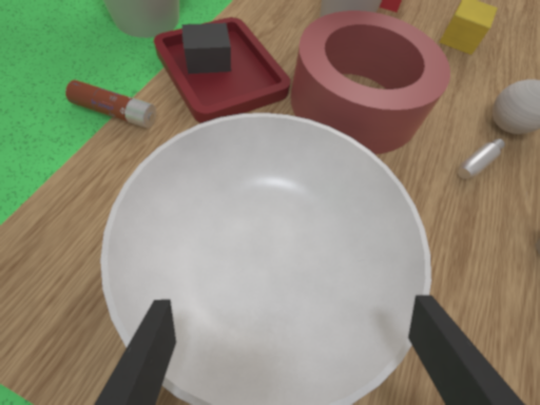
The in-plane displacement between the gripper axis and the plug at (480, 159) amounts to 15.1 centimetres right and 3.2 centimetres up.
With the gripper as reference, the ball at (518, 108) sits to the right.
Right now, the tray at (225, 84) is 21.6 centimetres from the gripper tips.
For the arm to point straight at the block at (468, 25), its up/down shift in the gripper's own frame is 13.8 centimetres up.
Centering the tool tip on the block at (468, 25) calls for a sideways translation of 18.8 centimetres right.
